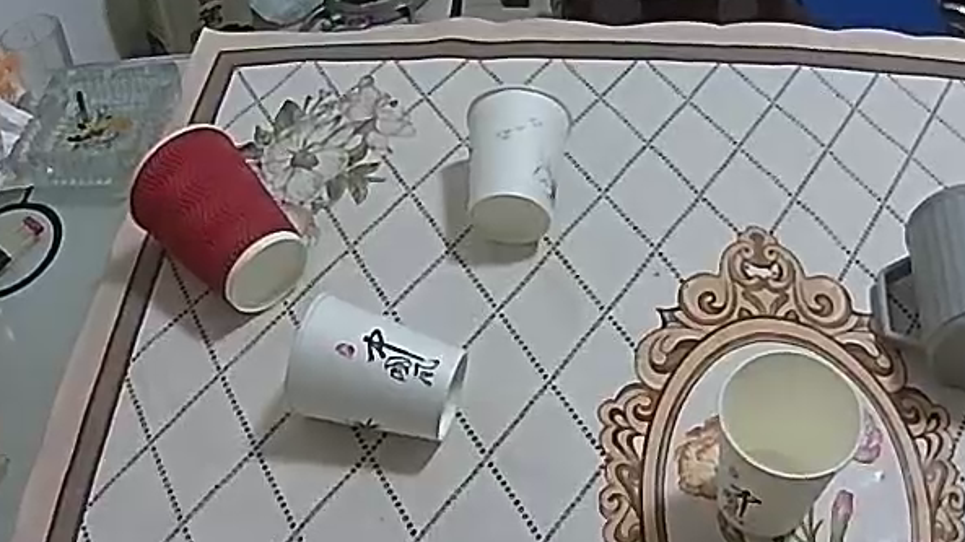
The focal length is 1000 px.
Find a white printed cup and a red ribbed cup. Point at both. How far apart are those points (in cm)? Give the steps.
White printed cup: at (371, 368), depth ≈ 53.8 cm
Red ribbed cup: at (220, 217), depth ≈ 61.1 cm
Difference in the image plane ≈ 13.7 cm
Depth difference = 61.1 − 53.8 = 7.3 cm
Straight-line distance = √(difference in the image plane² + depth difference²) = √(13.7² + 7.3²) = 15.5 cm
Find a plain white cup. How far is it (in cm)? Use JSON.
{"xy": [513, 165], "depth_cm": 63.1}
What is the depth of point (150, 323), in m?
0.646
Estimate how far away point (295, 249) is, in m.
0.626
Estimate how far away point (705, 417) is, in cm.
56.9
